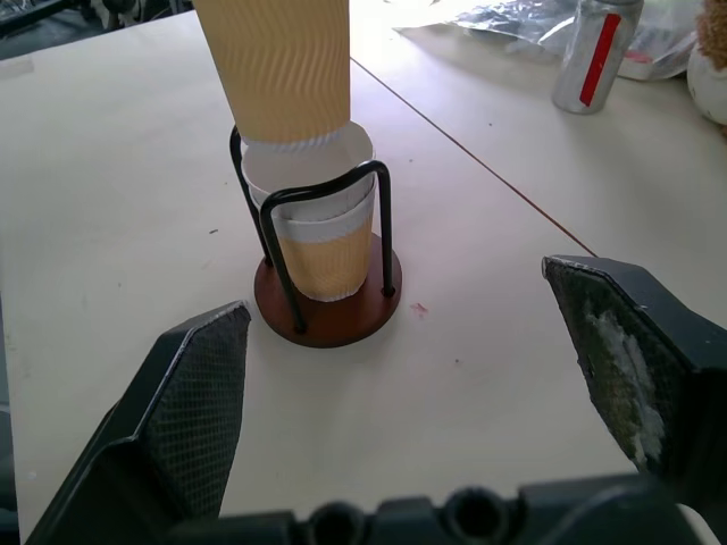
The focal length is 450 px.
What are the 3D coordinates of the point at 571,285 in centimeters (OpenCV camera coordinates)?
(4.2, 0.3, 8.9)

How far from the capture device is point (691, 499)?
2.41 inches

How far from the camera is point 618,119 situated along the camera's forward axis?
43.9 centimetres

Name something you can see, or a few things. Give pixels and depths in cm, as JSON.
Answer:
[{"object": "holder", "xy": [324, 233], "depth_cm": 23.5}]

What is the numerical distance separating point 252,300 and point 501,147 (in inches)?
10.57

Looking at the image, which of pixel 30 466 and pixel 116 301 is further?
pixel 116 301

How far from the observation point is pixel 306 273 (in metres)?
0.269

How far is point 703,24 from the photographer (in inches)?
13.36

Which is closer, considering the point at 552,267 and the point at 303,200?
the point at 552,267

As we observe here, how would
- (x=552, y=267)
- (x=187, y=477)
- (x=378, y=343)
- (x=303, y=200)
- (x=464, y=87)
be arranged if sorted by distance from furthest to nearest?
1. (x=464, y=87)
2. (x=378, y=343)
3. (x=303, y=200)
4. (x=552, y=267)
5. (x=187, y=477)

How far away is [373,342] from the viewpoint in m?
0.281

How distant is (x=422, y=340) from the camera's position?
283 mm

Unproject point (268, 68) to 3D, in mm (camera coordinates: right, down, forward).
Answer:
(-34, -77, 170)

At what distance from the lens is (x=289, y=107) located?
184 mm

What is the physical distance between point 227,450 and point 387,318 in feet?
0.708

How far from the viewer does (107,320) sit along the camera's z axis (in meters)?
0.294

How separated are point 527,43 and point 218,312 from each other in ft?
1.902

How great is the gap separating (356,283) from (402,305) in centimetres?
3.5
